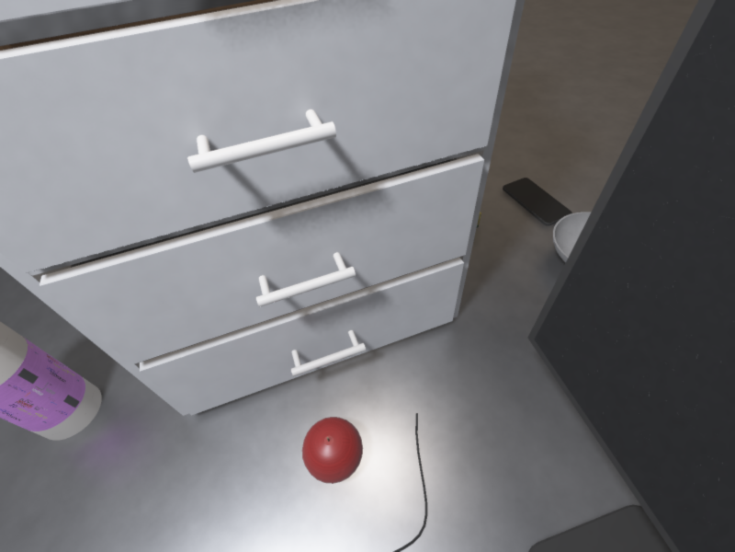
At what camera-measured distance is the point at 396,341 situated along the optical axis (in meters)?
0.626

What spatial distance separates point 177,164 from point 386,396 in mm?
423

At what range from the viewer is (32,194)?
0.267 metres

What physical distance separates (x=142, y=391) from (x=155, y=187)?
17.24 inches

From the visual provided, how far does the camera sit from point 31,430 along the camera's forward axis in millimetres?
522

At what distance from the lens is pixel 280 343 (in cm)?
50.3

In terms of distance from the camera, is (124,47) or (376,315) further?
(376,315)

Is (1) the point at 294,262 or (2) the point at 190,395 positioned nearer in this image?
(1) the point at 294,262

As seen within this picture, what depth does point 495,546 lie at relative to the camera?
0.444 meters

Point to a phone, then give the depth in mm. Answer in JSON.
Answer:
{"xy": [537, 201], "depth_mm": 814}

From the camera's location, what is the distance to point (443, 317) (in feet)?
2.002

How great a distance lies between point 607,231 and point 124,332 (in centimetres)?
45.6

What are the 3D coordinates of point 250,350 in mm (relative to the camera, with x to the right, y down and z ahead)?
(-152, 97, 491)

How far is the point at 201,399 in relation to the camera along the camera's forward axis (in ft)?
1.752

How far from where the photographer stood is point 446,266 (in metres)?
0.515

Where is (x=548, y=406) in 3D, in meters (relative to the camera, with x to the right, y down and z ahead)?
(0.259, 0.187, 0.544)

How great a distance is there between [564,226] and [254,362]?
613 millimetres
